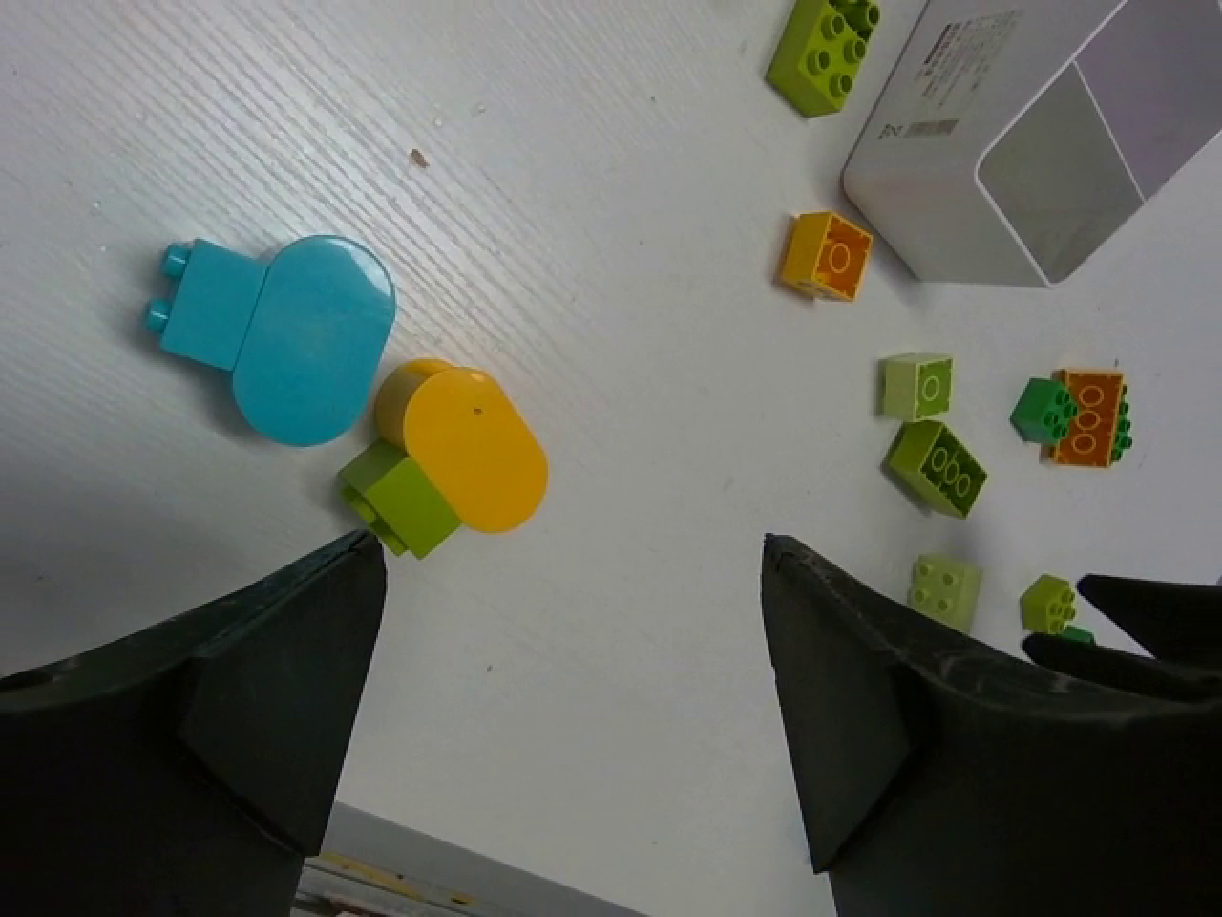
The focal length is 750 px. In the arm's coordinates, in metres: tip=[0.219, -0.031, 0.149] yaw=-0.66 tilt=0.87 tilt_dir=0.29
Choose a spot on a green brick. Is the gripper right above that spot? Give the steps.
Green brick: at (825, 42)
Going straight down, the gripper lands at: (372, 449)
Gap right in the image ≈ 0.196 m
Gap up in the image ≈ 0.156 m
Image right, in the arm's axes = (cos(yaw), sin(yaw)) = (cos(-0.66), sin(-0.66)) = (0.790, -0.613)
Image up, in the arm's axes = (-sin(yaw), cos(yaw)) = (0.613, 0.790)
Move = gap right · image right + gap up · image up = 0.196 · (0.790, -0.613) + 0.156 · (0.613, 0.790) = (0.250, 0.003) m
Goal = tip + move = (0.219, -0.031) + (0.250, 0.003) = (0.469, -0.028) m
Distance to move = √(0.250² + 0.003²) = 0.250 m
Lined up (within 0.02 m)? 0.250 ≥ 0.02, so no
